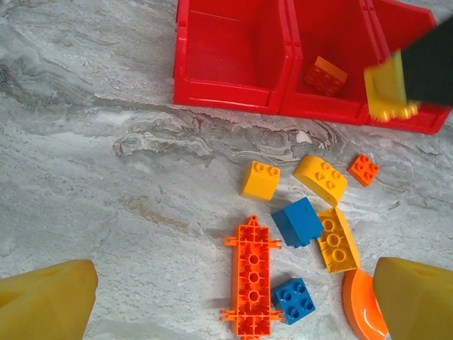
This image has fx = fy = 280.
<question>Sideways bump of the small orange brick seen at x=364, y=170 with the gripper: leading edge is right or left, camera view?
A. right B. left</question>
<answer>A</answer>
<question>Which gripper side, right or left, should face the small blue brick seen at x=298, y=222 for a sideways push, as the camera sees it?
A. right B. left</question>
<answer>A</answer>
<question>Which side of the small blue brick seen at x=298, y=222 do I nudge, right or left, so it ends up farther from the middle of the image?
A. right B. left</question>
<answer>B</answer>
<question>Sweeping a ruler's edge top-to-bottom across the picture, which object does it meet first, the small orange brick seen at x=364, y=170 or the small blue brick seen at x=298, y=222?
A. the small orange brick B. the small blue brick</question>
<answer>A</answer>
